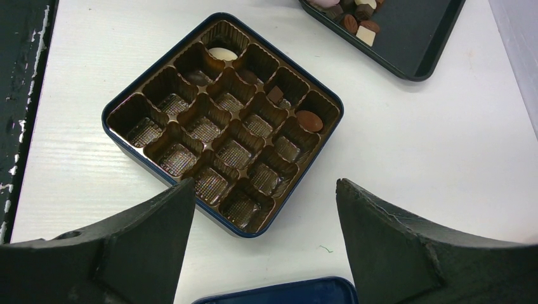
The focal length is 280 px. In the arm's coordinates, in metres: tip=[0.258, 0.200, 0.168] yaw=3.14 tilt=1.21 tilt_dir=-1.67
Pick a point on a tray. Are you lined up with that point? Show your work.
Tray: at (193, 120)
Where the gripper would land, going straight down: (229, 211)
Gap right in the image ≈ -0.045 m
Gap up in the image ≈ 0.098 m
Image right, in the arm's axes = (cos(yaw), sin(yaw)) = (cos(3.14), sin(3.14)) = (-1.000, 0.002)
Image up, in the arm's axes = (-sin(yaw), cos(yaw)) = (-0.002, -1.000)
Move = gap right × image right + gap up × image up = -0.045 × (-1.000, 0.002) + 0.098 × (-0.002, -1.000) = (0.045, -0.098) m
Goal = tip + move = (0.258, 0.200) + (0.045, -0.098) = (0.303, 0.102) m
Length of the move = √(0.045² + (-0.098)²) = 0.108 m
Lined up (within 0.02 m)? 0.108 ≥ 0.02, so no
